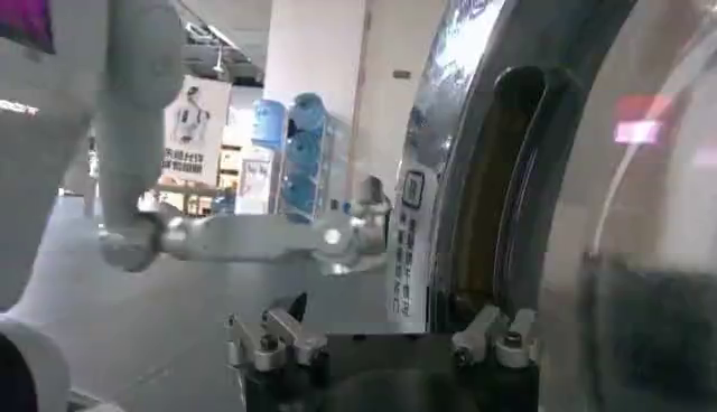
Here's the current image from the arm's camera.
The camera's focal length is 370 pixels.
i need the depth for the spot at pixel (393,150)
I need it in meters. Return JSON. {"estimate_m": 3.540}
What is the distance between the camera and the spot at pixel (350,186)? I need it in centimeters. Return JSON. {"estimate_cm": 358.4}
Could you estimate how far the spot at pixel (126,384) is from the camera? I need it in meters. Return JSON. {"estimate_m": 0.677}
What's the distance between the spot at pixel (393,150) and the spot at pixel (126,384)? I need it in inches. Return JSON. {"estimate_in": 122.0}
